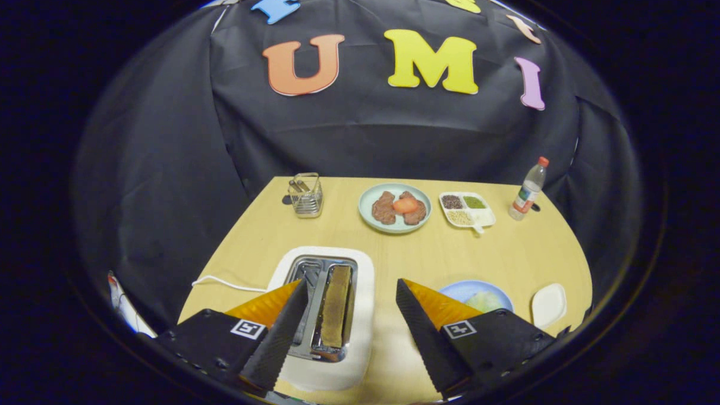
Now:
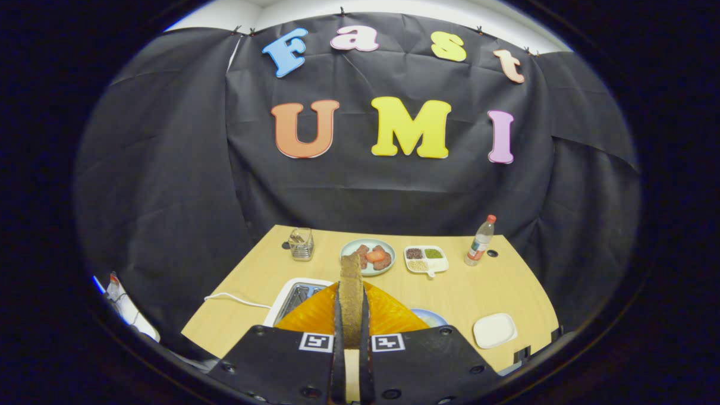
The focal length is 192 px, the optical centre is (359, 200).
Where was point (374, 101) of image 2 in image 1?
[387, 33]
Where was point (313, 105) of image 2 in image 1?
[313, 40]
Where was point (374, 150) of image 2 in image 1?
[391, 81]
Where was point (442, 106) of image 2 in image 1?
[466, 43]
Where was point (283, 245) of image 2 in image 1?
[284, 200]
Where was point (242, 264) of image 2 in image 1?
[233, 232]
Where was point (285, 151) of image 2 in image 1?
[281, 90]
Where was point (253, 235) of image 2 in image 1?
[250, 195]
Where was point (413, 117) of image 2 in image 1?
[435, 50]
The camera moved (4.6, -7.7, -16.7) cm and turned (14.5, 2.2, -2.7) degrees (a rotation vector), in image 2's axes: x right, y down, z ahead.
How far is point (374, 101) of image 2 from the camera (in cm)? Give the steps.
In image 1: (387, 33)
Lens distortion: too large to triangulate
Estimated depth: about 74.6 cm
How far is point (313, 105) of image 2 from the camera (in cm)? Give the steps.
In image 1: (313, 40)
Lens distortion: too large to triangulate
Estimated depth: about 76.4 cm
